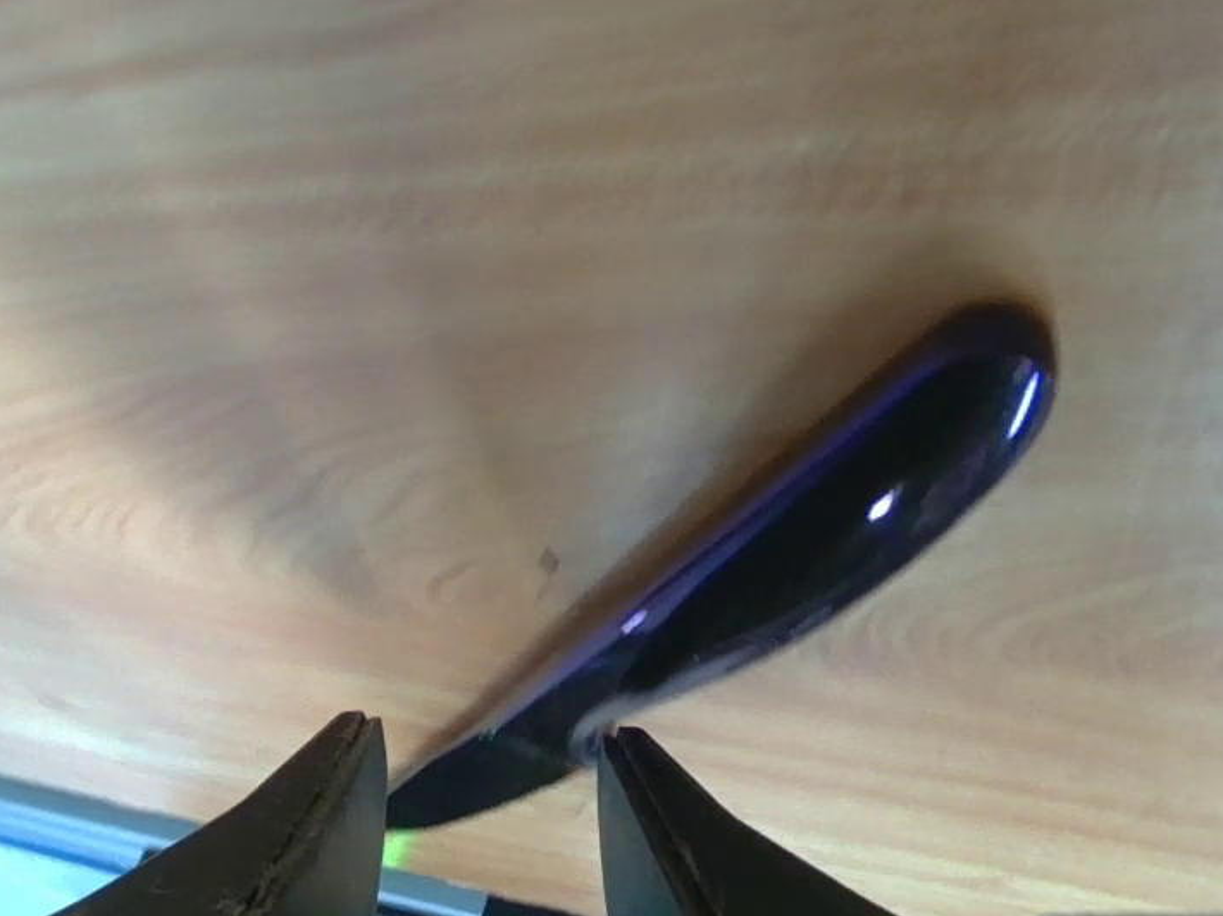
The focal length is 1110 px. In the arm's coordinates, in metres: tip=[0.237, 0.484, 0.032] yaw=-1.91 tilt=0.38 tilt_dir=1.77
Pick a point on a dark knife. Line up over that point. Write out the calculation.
Dark knife: pixel (824, 529)
Where the gripper would land: (523, 640)
Gap right in the image ≈ 0.031 m
Gap up in the image ≈ 0.051 m
Image right, in the arm's axes = (cos(yaw), sin(yaw)) = (cos(-1.91), sin(-1.91)) = (-0.333, -0.943)
Image up, in the arm's axes = (-sin(yaw), cos(yaw)) = (0.943, -0.333)
Move = gap right × image right + gap up × image up = 0.031 × (-0.333, -0.943) + 0.051 × (0.943, -0.333) = (0.038, -0.046) m
New position = tip + move = (0.237, 0.484) + (0.038, -0.046) = (0.275, 0.438) m
Distance to move = √(0.038² + (-0.046)²) = 0.060 m
Lined up to begin with (within 0.02 m)? 0.060 ≥ 0.02, so no
